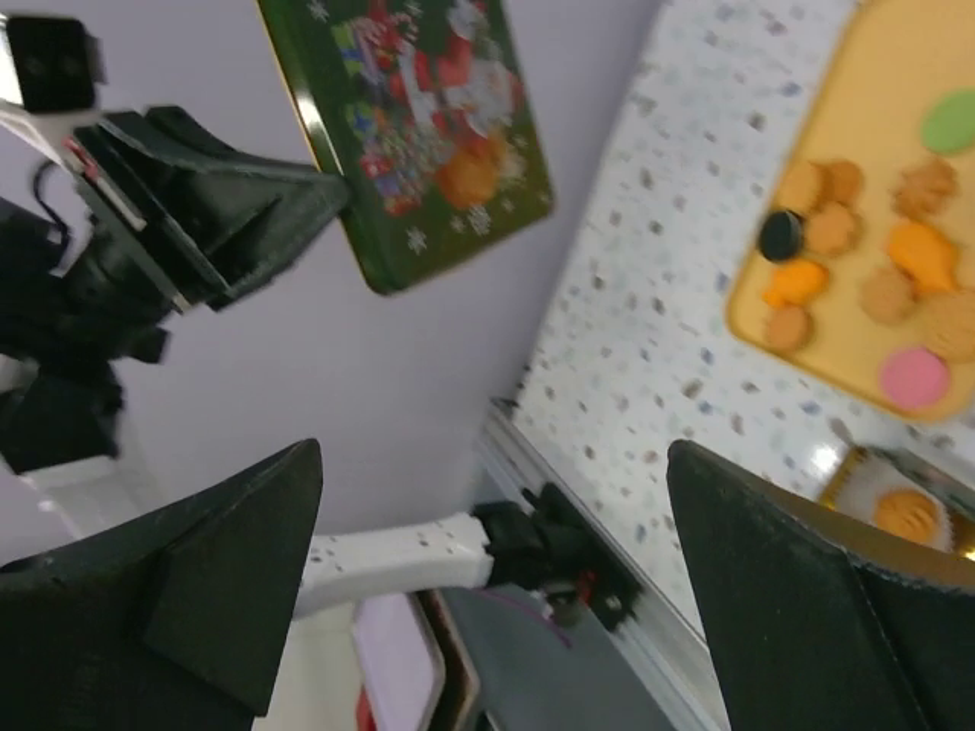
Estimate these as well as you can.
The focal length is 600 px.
Could you estimate how far the pink round cookie near [916, 376] is from the fingertips of the gripper? Reply in plain English.
That's about 405 mm.

What's the lateral misalignment of the orange cookie near [831, 229] relative to the jaws? Reply in plain English.
Just about 269 mm right.

For this image, determine the depth of the orange cookie near [831, 229]. Reply in plain English.
Roughly 481 mm.

